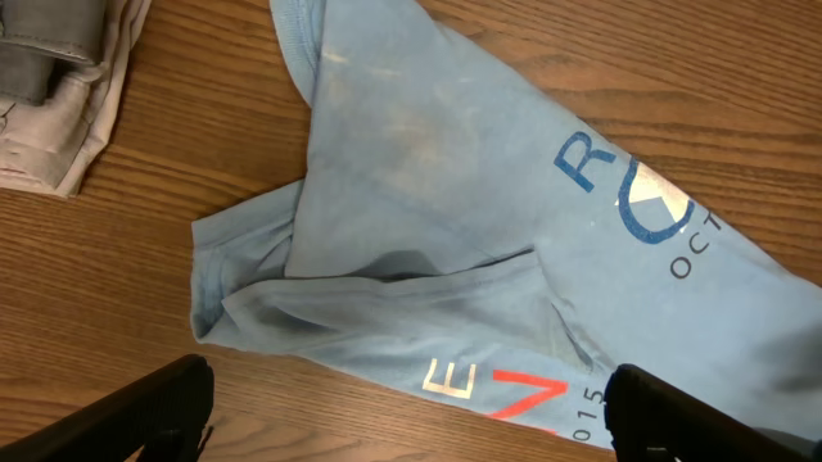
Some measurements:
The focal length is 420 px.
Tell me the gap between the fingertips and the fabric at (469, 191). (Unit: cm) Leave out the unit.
17.7

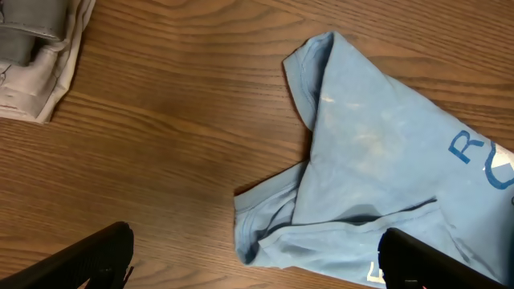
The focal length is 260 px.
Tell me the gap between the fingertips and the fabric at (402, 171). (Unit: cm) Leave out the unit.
22.4

